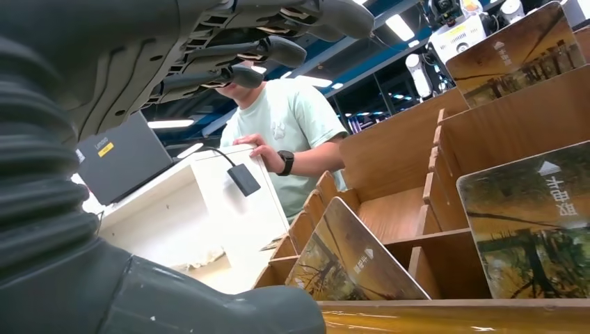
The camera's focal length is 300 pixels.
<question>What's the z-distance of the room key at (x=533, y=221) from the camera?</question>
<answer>8.1 cm</answer>
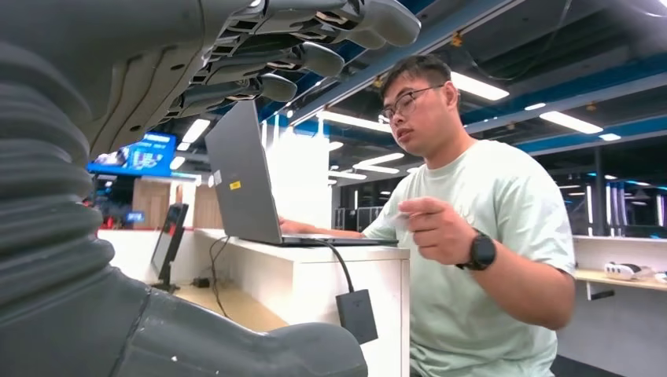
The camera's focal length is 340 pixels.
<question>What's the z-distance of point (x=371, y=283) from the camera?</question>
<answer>46.7 cm</answer>
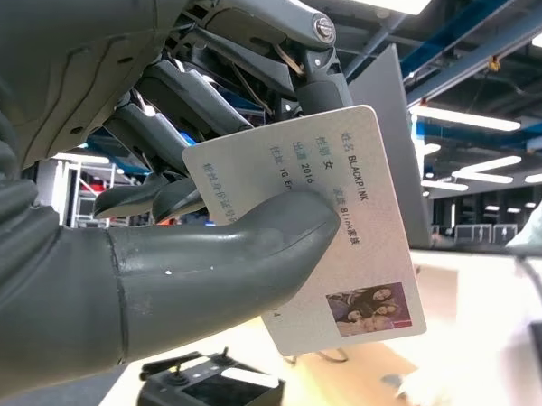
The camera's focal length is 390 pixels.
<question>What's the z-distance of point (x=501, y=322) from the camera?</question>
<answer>32.9 cm</answer>
